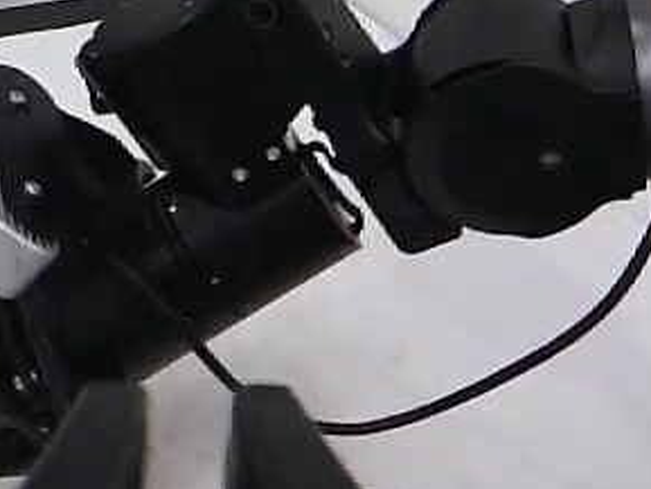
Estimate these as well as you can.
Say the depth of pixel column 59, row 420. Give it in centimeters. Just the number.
34.7
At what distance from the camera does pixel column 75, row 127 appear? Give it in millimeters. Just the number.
333
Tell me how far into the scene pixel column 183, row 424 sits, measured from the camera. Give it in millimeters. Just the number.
548
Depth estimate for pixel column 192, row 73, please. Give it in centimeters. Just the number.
32.2
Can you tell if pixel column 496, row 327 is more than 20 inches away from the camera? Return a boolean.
true
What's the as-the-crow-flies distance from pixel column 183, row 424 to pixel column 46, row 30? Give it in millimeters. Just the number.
337
